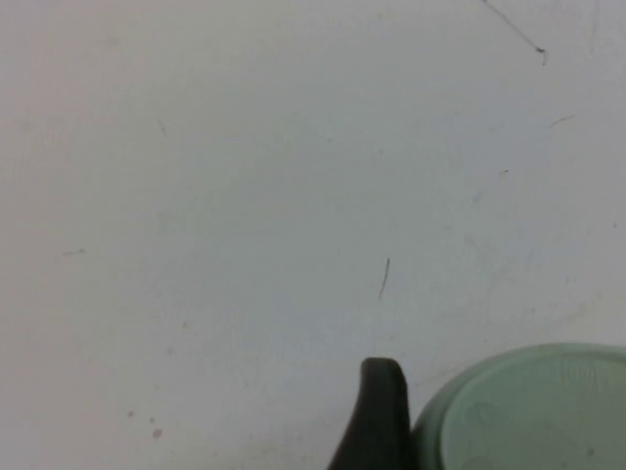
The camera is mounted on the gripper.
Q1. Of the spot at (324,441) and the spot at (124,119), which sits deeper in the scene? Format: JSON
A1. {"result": "spot at (324,441)"}

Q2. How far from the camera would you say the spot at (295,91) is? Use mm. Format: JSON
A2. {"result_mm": 308}

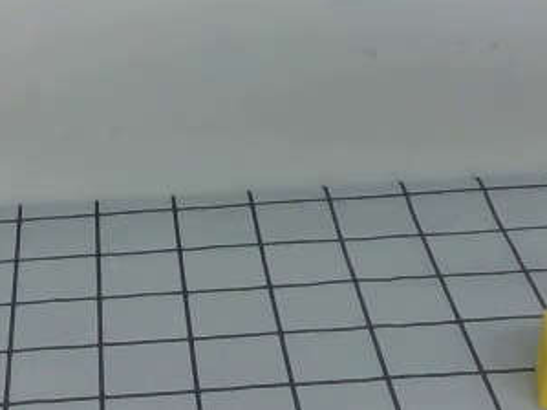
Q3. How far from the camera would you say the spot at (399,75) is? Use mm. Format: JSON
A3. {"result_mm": 707}

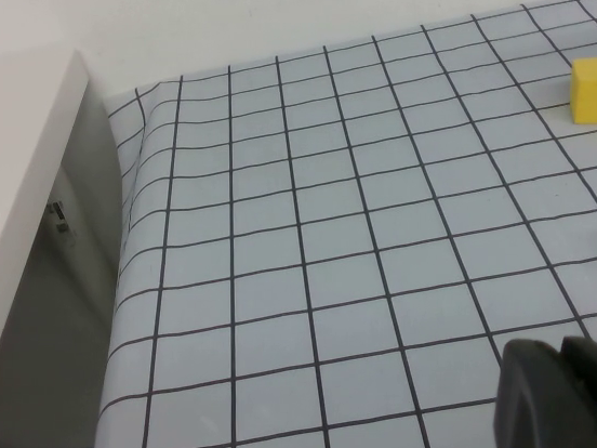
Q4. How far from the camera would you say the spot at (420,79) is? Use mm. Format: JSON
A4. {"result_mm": 601}

